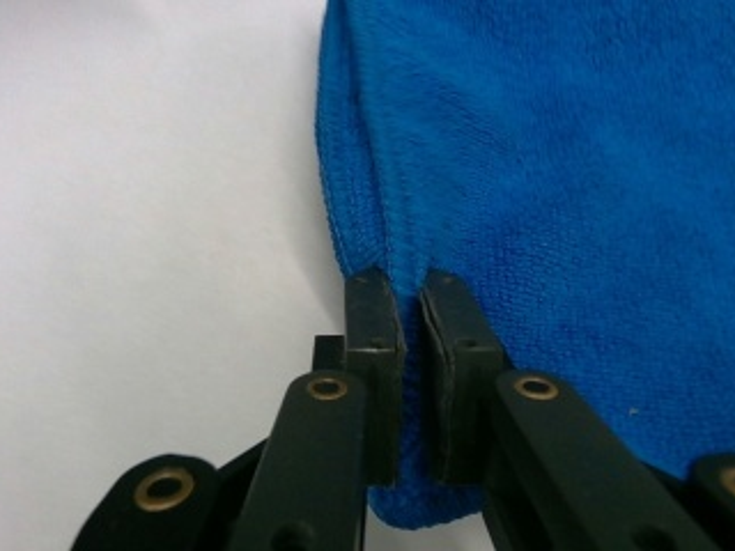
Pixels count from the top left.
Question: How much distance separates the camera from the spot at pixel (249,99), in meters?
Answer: 0.173 m

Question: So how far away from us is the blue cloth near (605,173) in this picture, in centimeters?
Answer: 13.2 cm

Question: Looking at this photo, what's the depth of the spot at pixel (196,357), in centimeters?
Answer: 13.1 cm

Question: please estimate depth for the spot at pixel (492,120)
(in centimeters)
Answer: 14.1 cm

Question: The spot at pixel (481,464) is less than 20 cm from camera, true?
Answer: yes

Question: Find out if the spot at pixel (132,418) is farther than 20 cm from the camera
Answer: no

